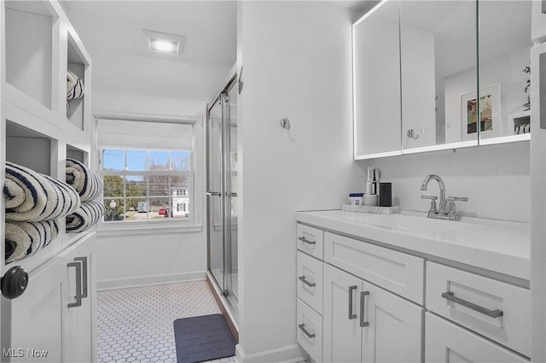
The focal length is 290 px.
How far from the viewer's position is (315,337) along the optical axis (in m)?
1.60

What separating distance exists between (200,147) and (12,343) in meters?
2.81

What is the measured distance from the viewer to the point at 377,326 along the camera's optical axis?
1177 millimetres

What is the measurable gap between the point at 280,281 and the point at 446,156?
1.16 m

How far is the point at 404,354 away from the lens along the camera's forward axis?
41.1 inches

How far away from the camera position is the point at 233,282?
2.31 metres

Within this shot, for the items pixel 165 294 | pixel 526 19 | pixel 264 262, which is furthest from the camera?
pixel 165 294

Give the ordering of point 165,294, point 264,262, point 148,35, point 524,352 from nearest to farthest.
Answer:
point 524,352 → point 264,262 → point 148,35 → point 165,294

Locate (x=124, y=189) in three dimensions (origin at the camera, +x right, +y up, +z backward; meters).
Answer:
(-1.63, -0.08, -3.24)

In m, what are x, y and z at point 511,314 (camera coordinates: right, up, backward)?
(0.60, -0.33, -0.73)

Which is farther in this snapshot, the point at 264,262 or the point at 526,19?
the point at 264,262

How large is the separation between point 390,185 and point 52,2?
70.7 inches

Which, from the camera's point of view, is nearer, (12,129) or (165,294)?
(12,129)

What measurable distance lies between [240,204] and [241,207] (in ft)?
0.12

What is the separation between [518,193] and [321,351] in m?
1.19

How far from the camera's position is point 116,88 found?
3.00 metres

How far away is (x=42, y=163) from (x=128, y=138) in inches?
92.4

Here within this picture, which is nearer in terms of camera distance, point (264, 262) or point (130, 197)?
point (264, 262)

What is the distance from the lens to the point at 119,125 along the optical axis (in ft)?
10.5

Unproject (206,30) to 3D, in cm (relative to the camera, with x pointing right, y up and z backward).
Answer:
(-56, 127, -247)

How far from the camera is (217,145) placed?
289cm

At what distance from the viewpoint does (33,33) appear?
3.36 feet

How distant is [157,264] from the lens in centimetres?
321
